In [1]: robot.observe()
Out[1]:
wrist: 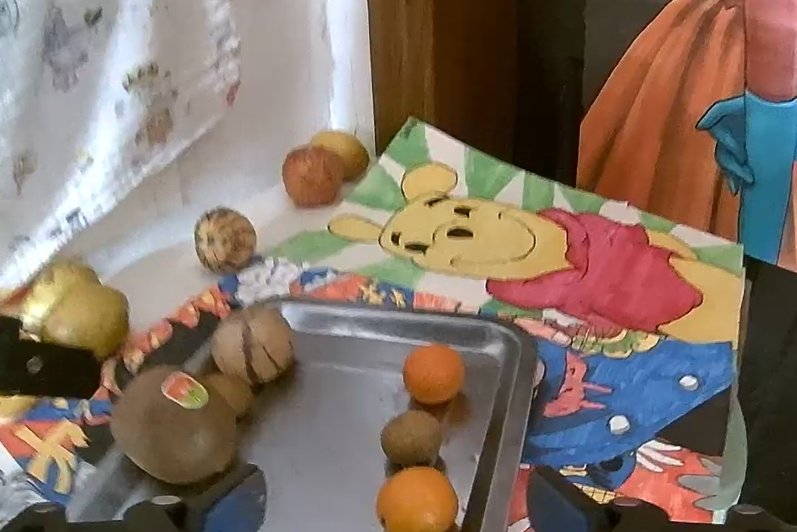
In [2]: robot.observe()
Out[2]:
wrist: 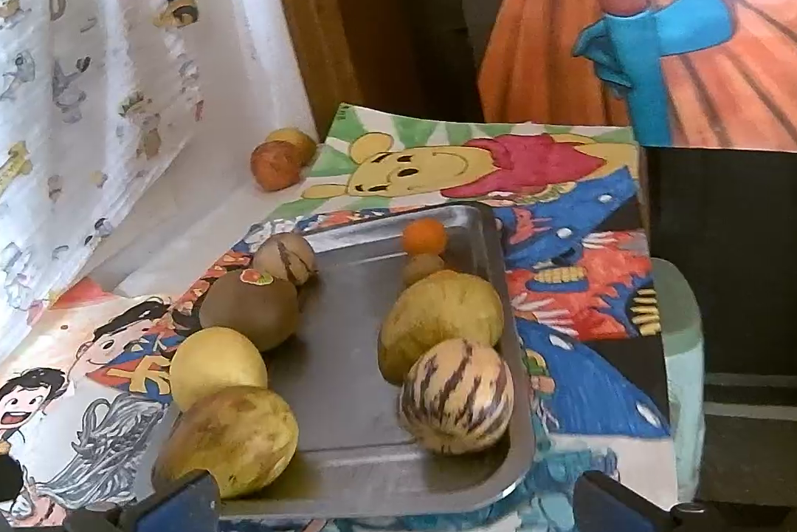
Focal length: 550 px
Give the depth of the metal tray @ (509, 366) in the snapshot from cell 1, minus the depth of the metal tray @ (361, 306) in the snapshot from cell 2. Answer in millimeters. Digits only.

-67

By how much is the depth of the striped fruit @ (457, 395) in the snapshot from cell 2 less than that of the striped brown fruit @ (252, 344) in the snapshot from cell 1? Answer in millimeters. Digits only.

83

